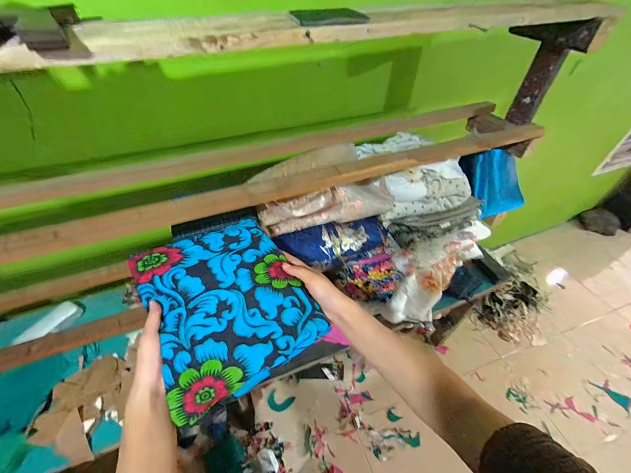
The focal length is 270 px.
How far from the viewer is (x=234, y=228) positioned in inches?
18.76

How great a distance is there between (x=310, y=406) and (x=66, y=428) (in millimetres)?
827

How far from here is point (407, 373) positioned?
36.2 centimetres

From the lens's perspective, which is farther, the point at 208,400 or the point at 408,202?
the point at 408,202

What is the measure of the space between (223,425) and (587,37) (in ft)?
5.143

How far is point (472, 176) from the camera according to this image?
0.720 m

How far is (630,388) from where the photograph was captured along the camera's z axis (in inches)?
45.75

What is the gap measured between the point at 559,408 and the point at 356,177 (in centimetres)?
138.4

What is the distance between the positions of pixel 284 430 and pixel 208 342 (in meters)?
0.991

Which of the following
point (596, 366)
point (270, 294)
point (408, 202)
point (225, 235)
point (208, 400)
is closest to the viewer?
point (208, 400)

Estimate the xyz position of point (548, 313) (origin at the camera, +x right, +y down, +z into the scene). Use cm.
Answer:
(119.4, 39.3, 139.4)

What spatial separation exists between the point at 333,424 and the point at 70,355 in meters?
0.947

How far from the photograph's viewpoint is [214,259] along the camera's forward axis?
1.393ft

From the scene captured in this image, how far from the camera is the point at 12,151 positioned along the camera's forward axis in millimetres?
586

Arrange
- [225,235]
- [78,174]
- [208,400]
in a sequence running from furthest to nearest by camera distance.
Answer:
[78,174] > [225,235] > [208,400]

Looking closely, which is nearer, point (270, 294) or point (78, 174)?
point (270, 294)

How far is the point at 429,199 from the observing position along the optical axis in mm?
606

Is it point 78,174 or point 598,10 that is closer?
point 598,10

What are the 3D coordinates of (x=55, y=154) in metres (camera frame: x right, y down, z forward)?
(-0.625, -0.198, 0.653)

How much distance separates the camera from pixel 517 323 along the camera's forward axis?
1373 mm

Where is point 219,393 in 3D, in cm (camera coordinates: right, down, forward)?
(-11.3, 18.5, 32.1)

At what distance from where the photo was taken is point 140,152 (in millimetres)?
795

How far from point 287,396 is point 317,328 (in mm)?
972
